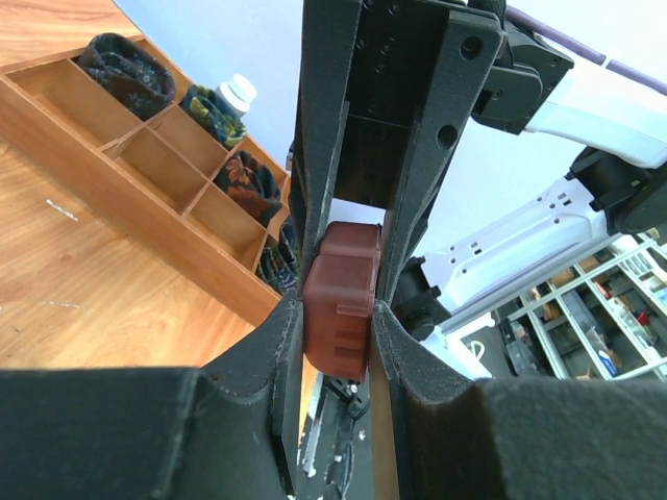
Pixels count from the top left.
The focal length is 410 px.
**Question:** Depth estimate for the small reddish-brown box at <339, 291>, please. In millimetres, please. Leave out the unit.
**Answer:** 127

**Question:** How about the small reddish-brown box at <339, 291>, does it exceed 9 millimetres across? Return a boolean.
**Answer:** True

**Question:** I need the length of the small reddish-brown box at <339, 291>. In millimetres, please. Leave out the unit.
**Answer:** 59

